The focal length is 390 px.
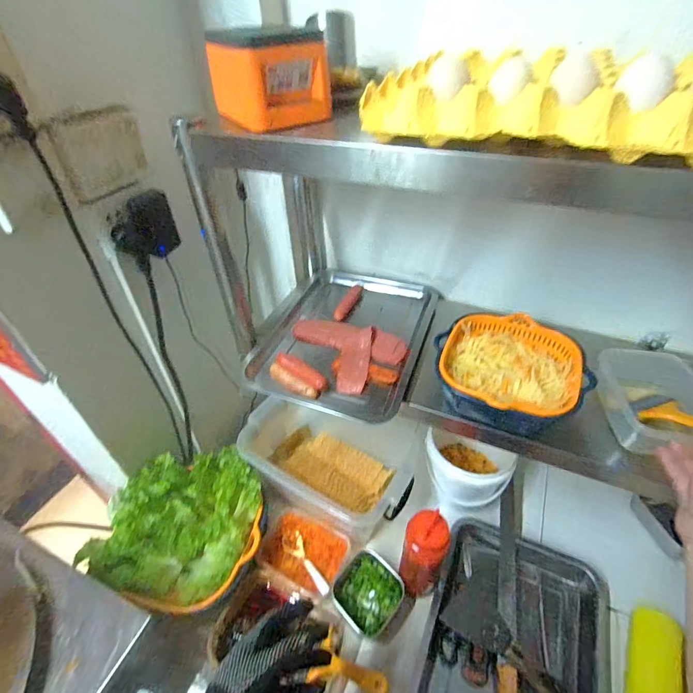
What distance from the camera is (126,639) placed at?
1.658 ft

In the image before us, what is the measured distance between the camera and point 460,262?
72.6cm

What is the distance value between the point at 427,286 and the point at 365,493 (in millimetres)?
451

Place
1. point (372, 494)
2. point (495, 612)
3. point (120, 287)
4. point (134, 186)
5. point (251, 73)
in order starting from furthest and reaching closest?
point (372, 494)
point (495, 612)
point (120, 287)
point (134, 186)
point (251, 73)

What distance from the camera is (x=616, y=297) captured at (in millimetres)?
668

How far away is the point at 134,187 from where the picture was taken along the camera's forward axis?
0.536 metres

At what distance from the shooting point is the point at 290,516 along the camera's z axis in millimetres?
776

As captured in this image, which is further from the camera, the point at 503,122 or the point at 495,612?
the point at 495,612

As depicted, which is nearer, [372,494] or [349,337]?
[349,337]

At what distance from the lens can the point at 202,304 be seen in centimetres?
70.7

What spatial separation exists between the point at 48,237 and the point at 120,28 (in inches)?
10.63

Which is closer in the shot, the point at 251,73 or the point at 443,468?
the point at 251,73

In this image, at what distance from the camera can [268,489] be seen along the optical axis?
2.583 ft

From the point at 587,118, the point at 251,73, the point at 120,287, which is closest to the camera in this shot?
the point at 587,118

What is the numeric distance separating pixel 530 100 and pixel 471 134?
4.7cm

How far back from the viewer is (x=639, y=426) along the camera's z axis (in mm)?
492

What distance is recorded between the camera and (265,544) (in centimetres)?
75.3

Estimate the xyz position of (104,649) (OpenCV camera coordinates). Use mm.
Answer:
(-311, 389, 498)

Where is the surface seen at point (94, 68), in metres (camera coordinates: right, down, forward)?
(-0.301, -0.333, 0.464)

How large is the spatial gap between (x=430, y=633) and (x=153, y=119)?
89.1 centimetres

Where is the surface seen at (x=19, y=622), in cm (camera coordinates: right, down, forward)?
(-41.9, 35.4, 49.7)

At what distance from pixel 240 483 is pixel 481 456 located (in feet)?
1.684

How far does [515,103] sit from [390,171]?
1.298 feet
